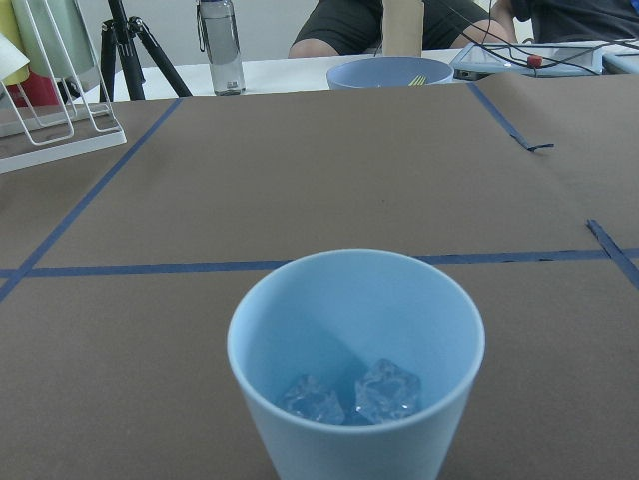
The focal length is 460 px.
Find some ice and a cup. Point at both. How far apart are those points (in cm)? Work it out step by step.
Ice: pixel (386, 392), depth ≈ 18.0 cm
Cup: pixel (333, 312), depth ≈ 18.3 cm
Gap in the image plane ≈ 3.7 cm
Depth gap = 18.3 - 18.0 = 0.3 cm
Total distance = sqrt(gap in the image plane^2 + depth gap^2) = sqrt(3.7^2 + 0.3^2) = 3.7 cm
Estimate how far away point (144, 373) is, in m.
0.244
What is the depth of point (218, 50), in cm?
93.6
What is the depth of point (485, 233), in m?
0.331
